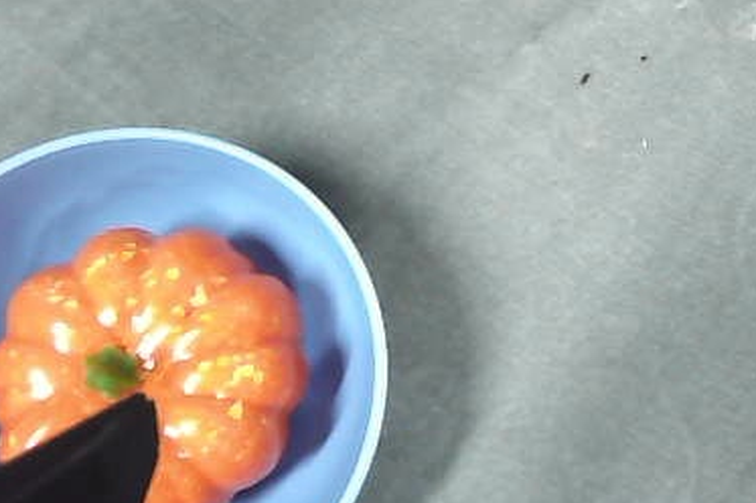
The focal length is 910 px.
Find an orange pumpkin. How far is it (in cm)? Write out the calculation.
Pixel: (173, 319)
Endpoints: (11, 299), (286, 433)
Apparent size = sqrt((286 - 11)^2 + (433 - 299)^2) = 306 px
True size ≈ 7.9 cm
Distance = focal length * true size / apparent size = 910 * 7.9 / 306 = 23.5 cm
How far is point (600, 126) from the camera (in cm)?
31.6
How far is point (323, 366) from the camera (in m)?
0.281
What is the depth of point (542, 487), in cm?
28.4
